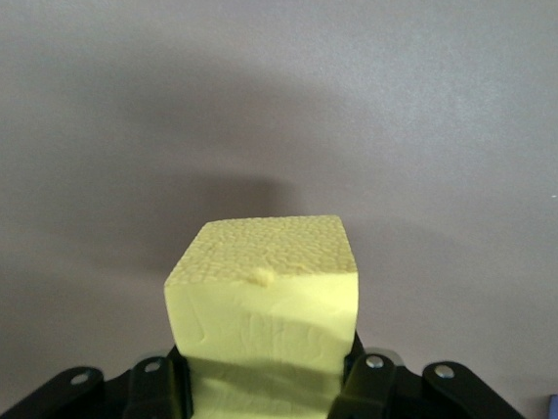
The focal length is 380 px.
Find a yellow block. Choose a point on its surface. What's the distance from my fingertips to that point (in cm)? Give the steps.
Where the fingertips would meet: pixel (273, 325), depth ≈ 16.4 cm
Yellow block: pixel (260, 289), depth ≈ 10.8 cm
Forward = object depth - fingertip depth = 10.8 - 16.4 = -5.6 cm
Right of the fingertips ≈ 0.0 cm
Down from the fingertips ≈ -3.1 cm
Distance = √(forward² + right² + down²) = √((-5.6)² + 0.0² + (-3.1)²) = 6.4 cm
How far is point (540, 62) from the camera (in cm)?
20.8
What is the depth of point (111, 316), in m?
0.26
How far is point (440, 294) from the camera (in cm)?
24.4
